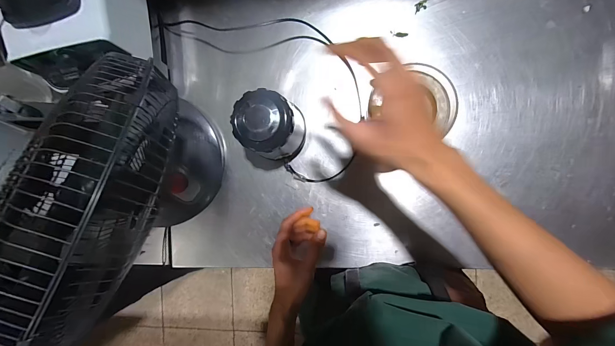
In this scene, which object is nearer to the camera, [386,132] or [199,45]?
[386,132]

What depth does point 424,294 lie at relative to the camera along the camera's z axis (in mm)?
400

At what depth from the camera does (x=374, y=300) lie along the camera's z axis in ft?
1.128

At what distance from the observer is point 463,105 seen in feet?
1.675

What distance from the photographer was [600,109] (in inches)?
18.98

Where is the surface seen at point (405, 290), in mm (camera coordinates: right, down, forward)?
(145, 174, 406)

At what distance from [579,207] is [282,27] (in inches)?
25.27

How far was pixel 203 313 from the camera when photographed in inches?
59.01

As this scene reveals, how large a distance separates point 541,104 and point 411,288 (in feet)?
1.334

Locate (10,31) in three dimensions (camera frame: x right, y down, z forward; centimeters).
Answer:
(-47.7, -22.8, 44.1)

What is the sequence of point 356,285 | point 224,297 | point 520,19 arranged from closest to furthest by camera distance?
point 356,285, point 520,19, point 224,297

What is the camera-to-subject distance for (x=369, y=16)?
0.536 metres

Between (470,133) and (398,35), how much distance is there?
9.00 inches

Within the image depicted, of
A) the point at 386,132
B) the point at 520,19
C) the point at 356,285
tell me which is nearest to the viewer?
the point at 386,132

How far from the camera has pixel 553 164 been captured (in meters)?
0.495

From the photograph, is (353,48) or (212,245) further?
(212,245)

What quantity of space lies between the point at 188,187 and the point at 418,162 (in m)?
0.452

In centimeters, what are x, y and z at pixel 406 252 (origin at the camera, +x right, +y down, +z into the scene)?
(19.3, 15.5, 53.4)

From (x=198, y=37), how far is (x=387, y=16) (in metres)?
0.388

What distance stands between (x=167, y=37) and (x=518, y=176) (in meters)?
0.751

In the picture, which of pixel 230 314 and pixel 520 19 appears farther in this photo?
pixel 230 314

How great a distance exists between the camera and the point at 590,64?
19.20 inches

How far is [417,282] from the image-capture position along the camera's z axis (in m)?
0.419
